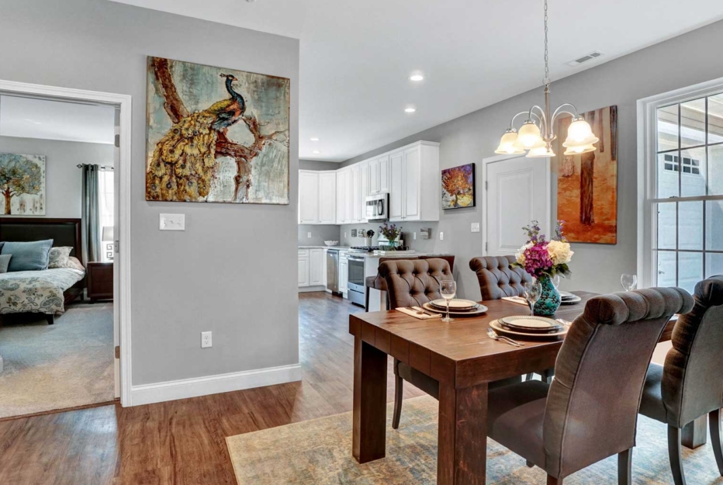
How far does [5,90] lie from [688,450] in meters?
4.26

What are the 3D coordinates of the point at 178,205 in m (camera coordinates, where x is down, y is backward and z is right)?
(-0.25, -3.03, -1.22)

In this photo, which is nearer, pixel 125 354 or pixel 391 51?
pixel 125 354

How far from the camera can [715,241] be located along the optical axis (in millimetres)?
2896

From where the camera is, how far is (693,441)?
7.12 feet

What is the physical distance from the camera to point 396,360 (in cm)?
208

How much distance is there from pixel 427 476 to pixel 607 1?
2.89 metres

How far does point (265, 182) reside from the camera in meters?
3.21

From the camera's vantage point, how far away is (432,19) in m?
2.91

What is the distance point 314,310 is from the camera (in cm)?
616

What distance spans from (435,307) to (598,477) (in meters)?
1.06

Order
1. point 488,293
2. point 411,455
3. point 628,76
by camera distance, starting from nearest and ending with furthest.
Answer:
point 411,455 → point 488,293 → point 628,76

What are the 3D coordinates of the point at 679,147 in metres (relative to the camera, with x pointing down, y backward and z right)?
(-0.71, -3.10, 2.38)

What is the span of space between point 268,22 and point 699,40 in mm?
3003

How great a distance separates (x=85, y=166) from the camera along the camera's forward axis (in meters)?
7.19

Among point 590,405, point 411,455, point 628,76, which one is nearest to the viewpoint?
point 590,405

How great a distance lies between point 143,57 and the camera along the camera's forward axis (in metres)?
2.92

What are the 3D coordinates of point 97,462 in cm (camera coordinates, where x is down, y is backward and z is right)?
(107, -224, -128)

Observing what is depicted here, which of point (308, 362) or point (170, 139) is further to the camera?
point (308, 362)

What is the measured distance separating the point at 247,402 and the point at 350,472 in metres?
1.15

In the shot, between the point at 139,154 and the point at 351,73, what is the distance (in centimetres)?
198

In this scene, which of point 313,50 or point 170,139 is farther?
point 313,50

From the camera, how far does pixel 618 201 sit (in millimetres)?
3408
